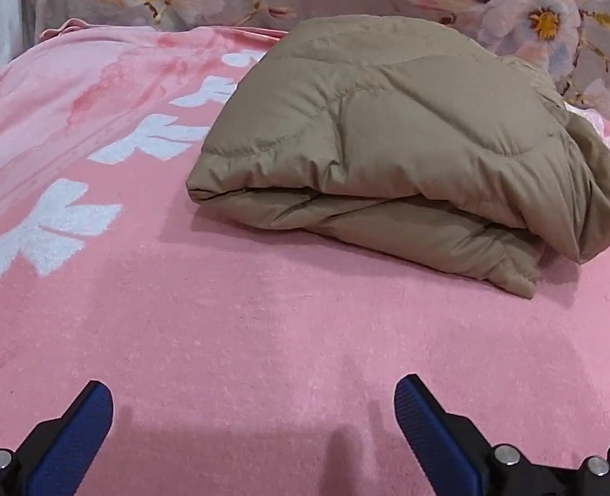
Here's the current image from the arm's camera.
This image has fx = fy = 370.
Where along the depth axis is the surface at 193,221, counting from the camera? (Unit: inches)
around 9.1 inches
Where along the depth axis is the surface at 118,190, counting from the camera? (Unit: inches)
around 10.2 inches
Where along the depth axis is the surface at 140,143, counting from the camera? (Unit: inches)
around 12.8 inches
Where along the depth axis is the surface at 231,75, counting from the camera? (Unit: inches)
around 19.2 inches
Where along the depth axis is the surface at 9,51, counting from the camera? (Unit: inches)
around 17.3 inches
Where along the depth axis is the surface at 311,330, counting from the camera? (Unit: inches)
around 6.6 inches
